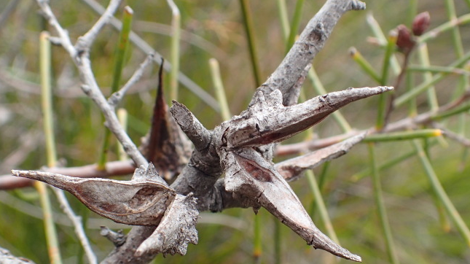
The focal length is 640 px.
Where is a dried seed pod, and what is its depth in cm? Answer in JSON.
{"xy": [286, 117], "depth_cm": 7.8}
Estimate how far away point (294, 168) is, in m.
0.092
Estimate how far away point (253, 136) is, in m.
0.080
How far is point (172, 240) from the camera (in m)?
0.076
